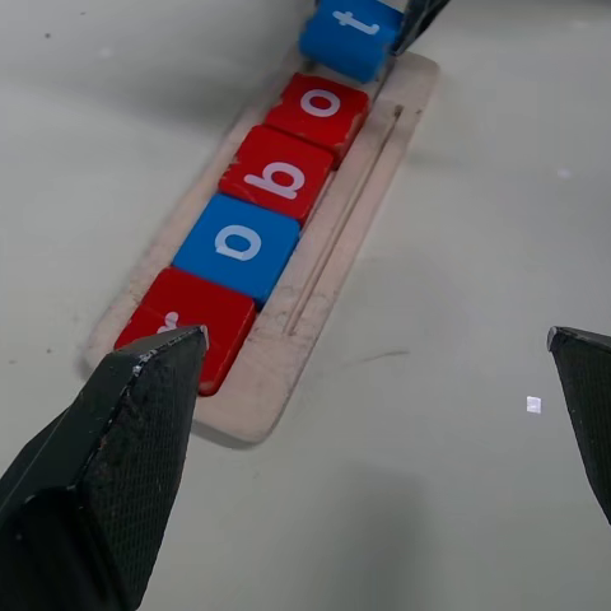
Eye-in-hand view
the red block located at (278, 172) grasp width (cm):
3.1
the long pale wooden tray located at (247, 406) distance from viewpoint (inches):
5.5
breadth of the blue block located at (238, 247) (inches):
1.2
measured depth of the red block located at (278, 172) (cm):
16.8
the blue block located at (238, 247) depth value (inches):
6.1
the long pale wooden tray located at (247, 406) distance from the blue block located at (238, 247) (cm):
4.9
